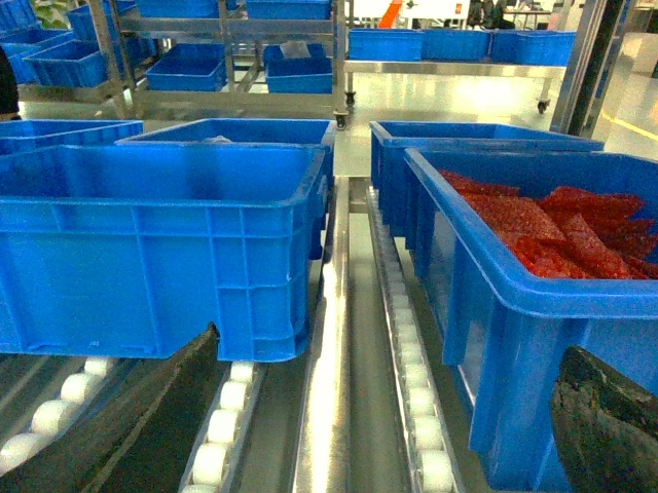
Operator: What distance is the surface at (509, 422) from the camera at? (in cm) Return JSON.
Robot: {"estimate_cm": 25.6}
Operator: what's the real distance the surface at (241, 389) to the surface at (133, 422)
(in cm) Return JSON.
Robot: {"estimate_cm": 31.9}
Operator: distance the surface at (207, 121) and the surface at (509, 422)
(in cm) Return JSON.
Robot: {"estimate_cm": 96.6}
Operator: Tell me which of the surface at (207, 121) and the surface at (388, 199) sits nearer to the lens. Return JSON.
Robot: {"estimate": "surface at (388, 199)"}
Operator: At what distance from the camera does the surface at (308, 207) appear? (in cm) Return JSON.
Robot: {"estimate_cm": 38.8}
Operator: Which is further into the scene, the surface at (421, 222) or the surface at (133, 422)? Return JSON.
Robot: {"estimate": "surface at (421, 222)"}
